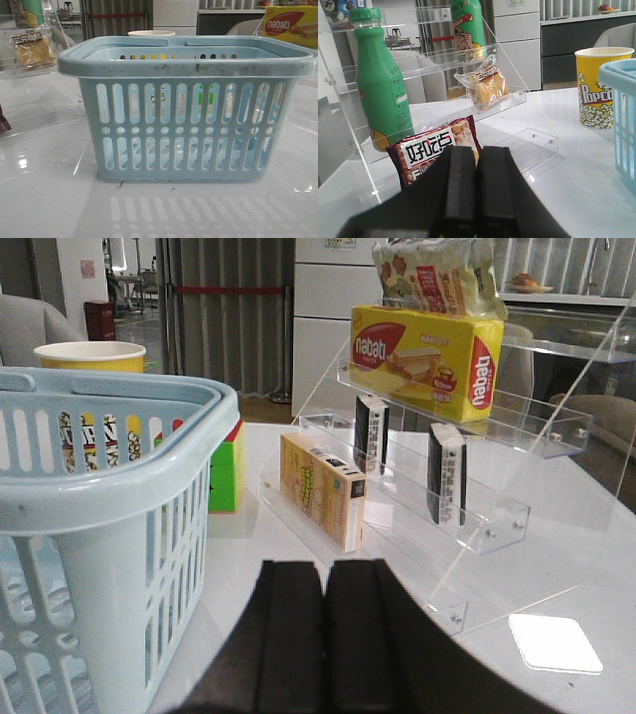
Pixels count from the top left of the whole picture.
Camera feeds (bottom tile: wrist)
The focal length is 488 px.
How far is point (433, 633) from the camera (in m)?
0.085
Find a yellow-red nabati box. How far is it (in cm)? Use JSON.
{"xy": [427, 358], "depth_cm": 47.9}
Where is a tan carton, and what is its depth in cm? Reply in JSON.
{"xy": [324, 491], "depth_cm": 51.4}
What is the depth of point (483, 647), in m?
0.389
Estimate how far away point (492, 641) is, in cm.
39.5
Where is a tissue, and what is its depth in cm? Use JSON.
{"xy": [447, 476], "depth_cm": 39.8}
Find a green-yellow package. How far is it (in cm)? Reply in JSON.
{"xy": [227, 471], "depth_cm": 56.3}
